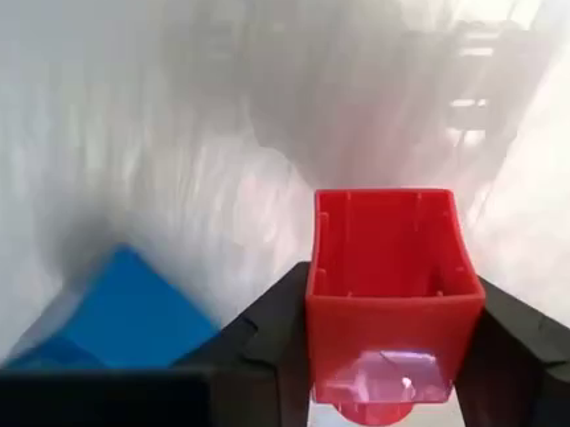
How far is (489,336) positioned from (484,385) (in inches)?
0.40

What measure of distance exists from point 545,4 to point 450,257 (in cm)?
7.1

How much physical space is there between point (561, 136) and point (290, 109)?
0.262ft

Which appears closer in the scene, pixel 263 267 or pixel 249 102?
pixel 249 102

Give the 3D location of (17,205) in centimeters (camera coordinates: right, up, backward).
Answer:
(-8.5, 0.2, -14.8)

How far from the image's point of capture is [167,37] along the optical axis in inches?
4.60

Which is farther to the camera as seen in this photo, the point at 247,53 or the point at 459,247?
the point at 247,53

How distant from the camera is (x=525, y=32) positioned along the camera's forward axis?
10.5 cm

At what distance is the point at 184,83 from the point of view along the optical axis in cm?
12.2

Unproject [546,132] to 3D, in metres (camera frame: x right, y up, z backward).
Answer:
(0.077, 0.024, -0.118)

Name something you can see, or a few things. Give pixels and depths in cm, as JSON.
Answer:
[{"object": "red block", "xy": [385, 302], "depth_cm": 7.5}]

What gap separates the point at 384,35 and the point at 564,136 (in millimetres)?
61

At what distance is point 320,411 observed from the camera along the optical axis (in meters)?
0.19

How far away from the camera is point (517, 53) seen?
10.8 centimetres

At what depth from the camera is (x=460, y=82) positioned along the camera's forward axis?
0.11m

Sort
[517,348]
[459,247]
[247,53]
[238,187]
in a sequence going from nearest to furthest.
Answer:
[517,348] → [459,247] → [247,53] → [238,187]

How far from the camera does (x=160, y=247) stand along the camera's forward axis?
5.96 inches

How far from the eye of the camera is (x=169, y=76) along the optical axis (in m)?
0.12
